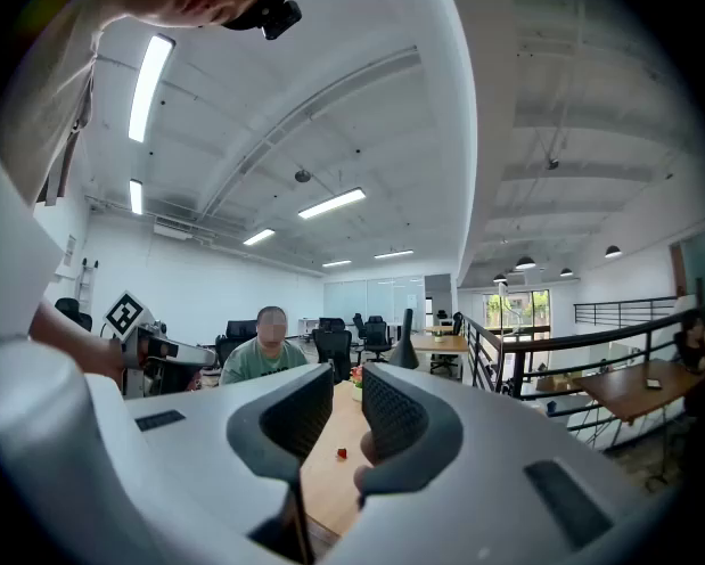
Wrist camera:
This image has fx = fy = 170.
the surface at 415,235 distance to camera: 5.47 metres
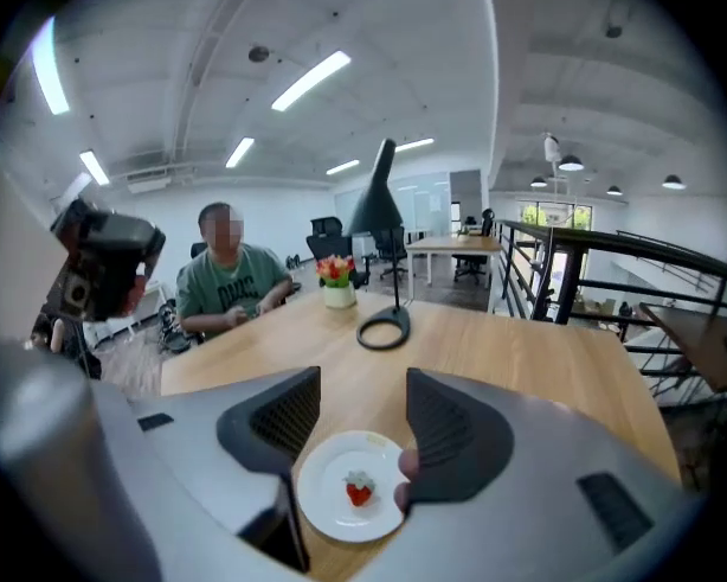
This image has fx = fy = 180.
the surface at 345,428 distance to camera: 0.25 metres
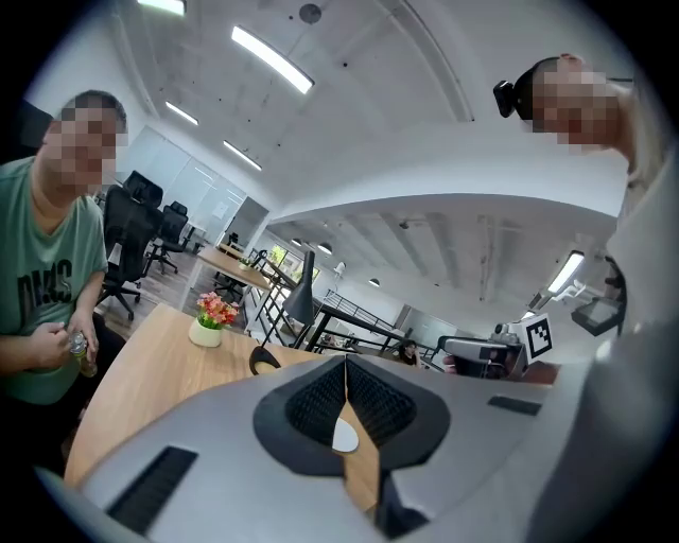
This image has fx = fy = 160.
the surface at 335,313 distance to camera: 1.53 metres
